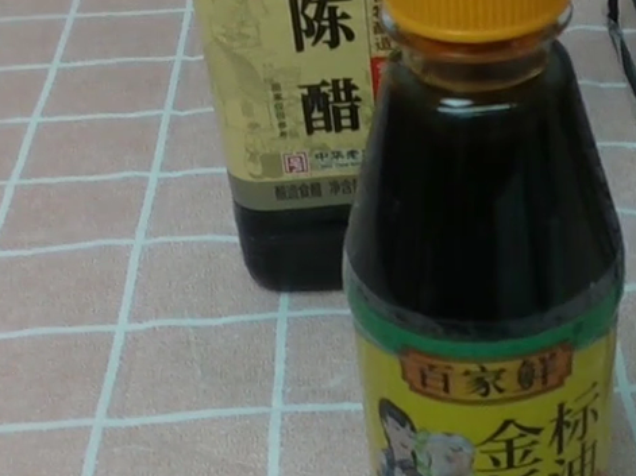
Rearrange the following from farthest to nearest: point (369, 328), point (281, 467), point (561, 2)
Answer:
1. point (281, 467)
2. point (369, 328)
3. point (561, 2)

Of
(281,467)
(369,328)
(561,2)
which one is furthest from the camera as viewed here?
(281,467)

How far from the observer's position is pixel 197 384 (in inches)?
13.96

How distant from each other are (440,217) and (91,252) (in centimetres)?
21.0

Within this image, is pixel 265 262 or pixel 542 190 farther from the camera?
pixel 265 262

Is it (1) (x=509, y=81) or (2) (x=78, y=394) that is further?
(2) (x=78, y=394)

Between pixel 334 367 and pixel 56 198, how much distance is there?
0.135 meters

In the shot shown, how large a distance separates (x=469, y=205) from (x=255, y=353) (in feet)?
0.507

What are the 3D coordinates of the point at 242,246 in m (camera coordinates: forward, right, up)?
(0.378, -0.023, -0.003)

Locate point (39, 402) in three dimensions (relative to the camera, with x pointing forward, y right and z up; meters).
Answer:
(0.354, -0.078, -0.047)

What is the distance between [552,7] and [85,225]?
0.246m

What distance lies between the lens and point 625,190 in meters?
0.416

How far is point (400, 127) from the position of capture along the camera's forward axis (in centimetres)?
22.5

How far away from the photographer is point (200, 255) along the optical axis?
405 millimetres

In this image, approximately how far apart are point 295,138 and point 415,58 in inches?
5.09

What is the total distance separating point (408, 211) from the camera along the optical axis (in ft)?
0.746

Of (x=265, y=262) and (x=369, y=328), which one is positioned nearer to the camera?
(x=369, y=328)

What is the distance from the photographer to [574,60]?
491 millimetres

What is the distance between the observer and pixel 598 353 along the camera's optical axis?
24.9 cm

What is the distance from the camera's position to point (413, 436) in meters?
0.257

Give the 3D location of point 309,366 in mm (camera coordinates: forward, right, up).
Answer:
(357, -2, -38)

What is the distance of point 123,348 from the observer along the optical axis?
370 mm

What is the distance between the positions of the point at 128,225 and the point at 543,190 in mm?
225
